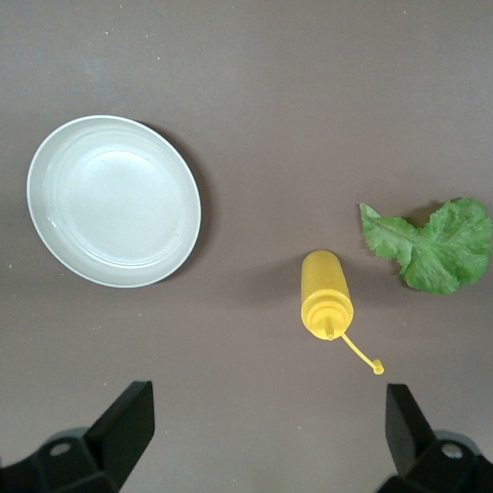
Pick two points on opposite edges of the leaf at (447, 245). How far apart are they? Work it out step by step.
Physical size ≈ 13.9 cm
Edges: (374, 250), (490, 243)
Size in pixels = √((490 - 374)² + (250 - 243)²) = 116 px
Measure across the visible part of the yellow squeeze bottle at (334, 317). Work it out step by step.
Physical size ≈ 4.4 cm
Edges: (309, 328), (352, 310)
Size in pixels = √((352 - 309)² + (328 - 310)²) = 47 px
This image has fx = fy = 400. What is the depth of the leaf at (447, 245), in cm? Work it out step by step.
Distance = focal length × physical size / size in pixels = 400 × 13.9 / 116 = 47.9 cm
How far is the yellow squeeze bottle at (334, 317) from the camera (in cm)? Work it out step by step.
Distance = focal length × physical size / size in pixels = 400 × 4.4 / 47 = 37.4 cm
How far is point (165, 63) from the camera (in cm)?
42.8
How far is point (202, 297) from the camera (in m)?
0.506
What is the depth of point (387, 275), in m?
0.493
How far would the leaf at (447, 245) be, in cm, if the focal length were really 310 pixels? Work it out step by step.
Distance = focal length × physical size / size in pixels = 310 × 13.9 / 116 = 37.1 cm
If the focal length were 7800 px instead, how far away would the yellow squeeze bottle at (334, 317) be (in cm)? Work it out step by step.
Distance = focal length × physical size / size in pixels = 7800 × 4.4 / 47 = 730.2 cm
